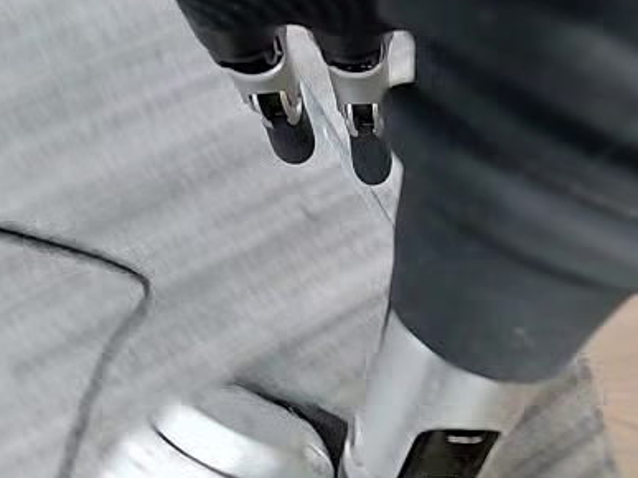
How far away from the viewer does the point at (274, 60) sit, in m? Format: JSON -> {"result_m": 0.151}
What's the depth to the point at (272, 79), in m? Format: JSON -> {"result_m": 0.164}
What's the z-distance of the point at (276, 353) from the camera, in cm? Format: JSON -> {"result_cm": 59.9}
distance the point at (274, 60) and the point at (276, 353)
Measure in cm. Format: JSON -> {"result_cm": 48.3}
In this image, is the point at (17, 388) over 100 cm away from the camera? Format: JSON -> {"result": false}
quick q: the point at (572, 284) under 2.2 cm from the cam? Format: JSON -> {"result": false}
